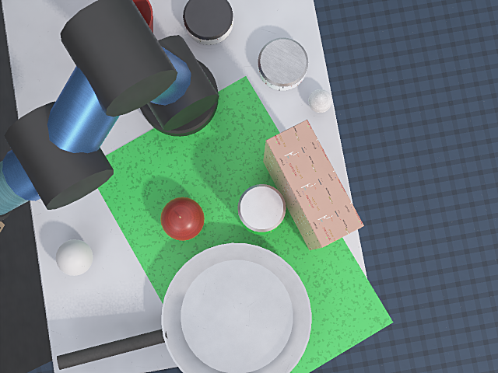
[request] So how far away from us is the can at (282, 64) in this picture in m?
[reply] About 1.178m.
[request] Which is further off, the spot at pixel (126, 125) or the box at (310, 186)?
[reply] The spot at pixel (126, 125).
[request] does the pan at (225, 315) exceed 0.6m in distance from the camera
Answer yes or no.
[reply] Yes.
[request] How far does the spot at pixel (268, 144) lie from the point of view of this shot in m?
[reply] About 0.986m.
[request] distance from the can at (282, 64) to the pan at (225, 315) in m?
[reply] About 0.431m.
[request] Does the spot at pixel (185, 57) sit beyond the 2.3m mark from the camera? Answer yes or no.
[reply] No.
